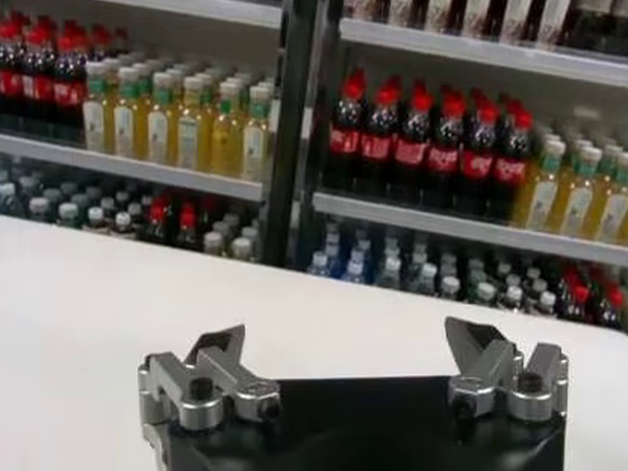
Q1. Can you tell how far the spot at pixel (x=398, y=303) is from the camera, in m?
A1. Roughly 0.552 meters.

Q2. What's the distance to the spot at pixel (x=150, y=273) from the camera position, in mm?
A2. About 540 millimeters from the camera.

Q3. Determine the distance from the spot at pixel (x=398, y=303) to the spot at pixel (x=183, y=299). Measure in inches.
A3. 9.0 inches or so.

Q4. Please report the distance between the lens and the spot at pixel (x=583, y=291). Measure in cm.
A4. The camera is 106.5 centimeters from the spot at pixel (x=583, y=291).

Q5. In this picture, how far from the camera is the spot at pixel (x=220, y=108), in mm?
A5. 1072 millimeters.

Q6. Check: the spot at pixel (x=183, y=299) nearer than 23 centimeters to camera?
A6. No

